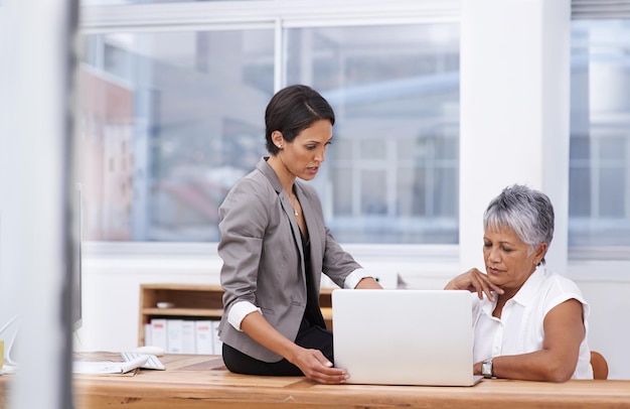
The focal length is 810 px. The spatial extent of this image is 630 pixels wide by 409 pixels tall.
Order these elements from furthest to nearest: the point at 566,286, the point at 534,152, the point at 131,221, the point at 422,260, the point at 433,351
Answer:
the point at 131,221
the point at 422,260
the point at 534,152
the point at 566,286
the point at 433,351

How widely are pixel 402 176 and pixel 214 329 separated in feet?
5.76

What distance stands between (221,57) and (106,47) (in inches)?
32.2

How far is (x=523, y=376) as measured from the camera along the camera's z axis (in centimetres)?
216

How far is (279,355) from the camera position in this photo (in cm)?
221

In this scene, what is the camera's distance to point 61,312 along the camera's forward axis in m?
0.49

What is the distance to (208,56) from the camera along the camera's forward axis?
18.5 feet

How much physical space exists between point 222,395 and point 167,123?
4278 millimetres

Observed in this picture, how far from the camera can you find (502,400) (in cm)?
181

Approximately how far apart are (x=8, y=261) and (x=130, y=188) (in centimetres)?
552

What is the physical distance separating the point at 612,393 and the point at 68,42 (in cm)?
170

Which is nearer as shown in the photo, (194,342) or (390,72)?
(194,342)

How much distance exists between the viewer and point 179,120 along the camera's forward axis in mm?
5996

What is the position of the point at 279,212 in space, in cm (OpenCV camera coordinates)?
(-10, 2, 233)

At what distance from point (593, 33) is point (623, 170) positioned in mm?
815

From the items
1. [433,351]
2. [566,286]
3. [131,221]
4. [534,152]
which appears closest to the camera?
[433,351]

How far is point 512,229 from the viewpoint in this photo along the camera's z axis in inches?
97.6

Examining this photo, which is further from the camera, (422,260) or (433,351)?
(422,260)

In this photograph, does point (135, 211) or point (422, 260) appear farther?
point (135, 211)

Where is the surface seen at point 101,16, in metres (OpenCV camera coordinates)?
(-1.42, -1.24, 5.36)

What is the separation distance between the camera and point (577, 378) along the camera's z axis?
2.36 m

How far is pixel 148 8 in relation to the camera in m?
5.36

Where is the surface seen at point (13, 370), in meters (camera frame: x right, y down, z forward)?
(-0.20, 0.11, 0.54)
